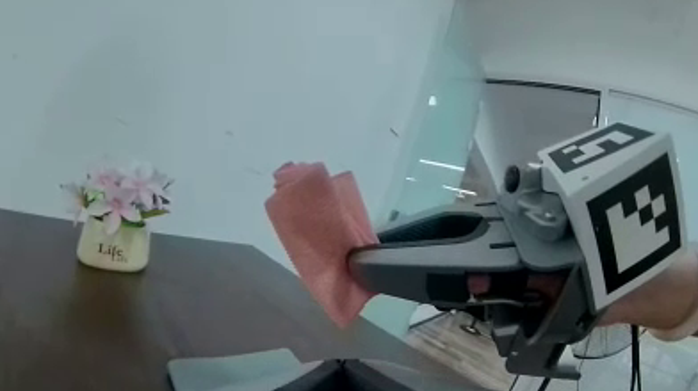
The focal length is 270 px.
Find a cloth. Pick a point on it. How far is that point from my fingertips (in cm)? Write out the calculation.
Where the fingertips would meet: pixel (361, 355), depth ≈ 11.0 cm
Cloth: pixel (323, 237), depth ≈ 16.7 cm
Ahead = object depth − fingertip depth = 16.7 − 11.0 = 5.7 cm
Right of the fingertips ≈ -2.0 cm
Down from the fingertips ≈ -5.0 cm
Total distance = √(ahead² + right² + down²) = √(5.7² + (-2.0)² + (-5.0)²) = 7.8 cm
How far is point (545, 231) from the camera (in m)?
0.117
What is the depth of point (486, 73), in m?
2.169
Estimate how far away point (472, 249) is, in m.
0.140
